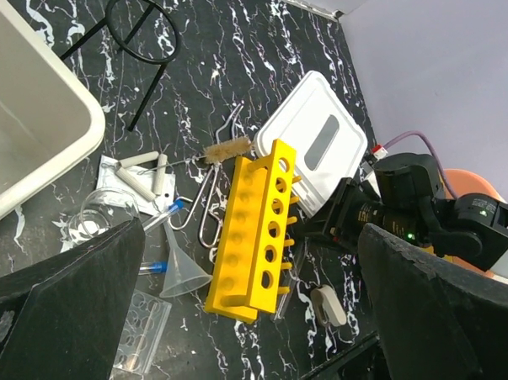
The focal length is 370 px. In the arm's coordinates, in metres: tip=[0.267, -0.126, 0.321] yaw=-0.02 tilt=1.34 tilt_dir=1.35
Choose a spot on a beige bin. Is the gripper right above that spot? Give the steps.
Beige bin: at (3, 115)
Where the gripper would land: (55, 286)
Gap right in the image ≈ -0.083 m
Gap up in the image ≈ 0.155 m
Image right, in the arm's axes = (cos(yaw), sin(yaw)) = (cos(-0.02), sin(-0.02)) = (1.000, -0.020)
Image up, in the arm's axes = (-sin(yaw), cos(yaw)) = (0.020, 1.000)
Move = gap right × image right + gap up × image up = -0.083 × (1.000, -0.020) + 0.155 × (0.020, 1.000) = (-0.080, 0.157) m
Target = tip + move = (0.267, -0.126) + (-0.080, 0.157) = (0.187, 0.031) m
Length of the move = √((-0.080)² + 0.157²) = 0.176 m
Lined up (within 0.02 m)? 0.176 ≥ 0.02, so no
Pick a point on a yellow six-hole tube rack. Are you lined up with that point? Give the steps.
Yellow six-hole tube rack: at (261, 188)
Where the gripper would land: (55, 286)
Gap right in the image ≈ 0.221 m
Gap up in the image ≈ 0.143 m
Image right, in the arm's axes = (cos(yaw), sin(yaw)) = (cos(-0.02), sin(-0.02)) = (1.000, -0.020)
Image up, in the arm's axes = (-sin(yaw), cos(yaw)) = (0.020, 1.000)
Move = gap right × image right + gap up × image up = 0.221 × (1.000, -0.020) + 0.143 × (0.020, 1.000) = (0.224, 0.139) m
Target = tip + move = (0.267, -0.126) + (0.224, 0.139) = (0.491, 0.013) m
Length of the move = √(0.224² + 0.139²) = 0.264 m
Lined up (within 0.02 m)? 0.264 ≥ 0.02, so no
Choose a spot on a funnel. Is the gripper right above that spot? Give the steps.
Funnel: at (187, 278)
Where the gripper would land: (55, 286)
Gap right in the image ≈ 0.128 m
Gap up in the image ≈ 0.016 m
Image right, in the arm's axes = (cos(yaw), sin(yaw)) = (cos(-0.02), sin(-0.02)) = (1.000, -0.020)
Image up, in the arm's axes = (-sin(yaw), cos(yaw)) = (0.020, 1.000)
Move = gap right × image right + gap up × image up = 0.128 × (1.000, -0.020) + 0.016 × (0.020, 1.000) = (0.128, 0.013) m
Target = tip + move = (0.267, -0.126) + (0.128, 0.013) = (0.395, -0.113) m
Length of the move = √(0.128² + 0.013²) = 0.129 m
Lined up (within 0.02 m)? 0.129 ≥ 0.02, so no
